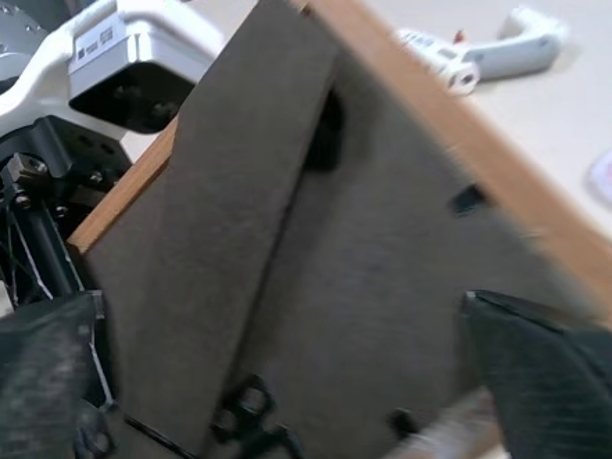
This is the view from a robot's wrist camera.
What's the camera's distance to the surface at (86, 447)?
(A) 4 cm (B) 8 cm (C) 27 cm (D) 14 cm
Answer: D
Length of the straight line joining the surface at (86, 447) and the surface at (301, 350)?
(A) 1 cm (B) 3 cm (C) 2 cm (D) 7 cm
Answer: D
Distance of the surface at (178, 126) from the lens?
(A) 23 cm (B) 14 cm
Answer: B
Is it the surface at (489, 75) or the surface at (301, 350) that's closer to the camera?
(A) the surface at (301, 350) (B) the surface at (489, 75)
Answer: A
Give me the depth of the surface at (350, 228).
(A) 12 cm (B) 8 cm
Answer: A
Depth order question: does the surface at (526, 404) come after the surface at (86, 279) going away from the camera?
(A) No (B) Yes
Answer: A
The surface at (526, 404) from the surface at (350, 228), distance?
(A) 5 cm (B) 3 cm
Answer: A
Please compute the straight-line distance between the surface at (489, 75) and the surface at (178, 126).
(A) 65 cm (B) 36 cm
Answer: B
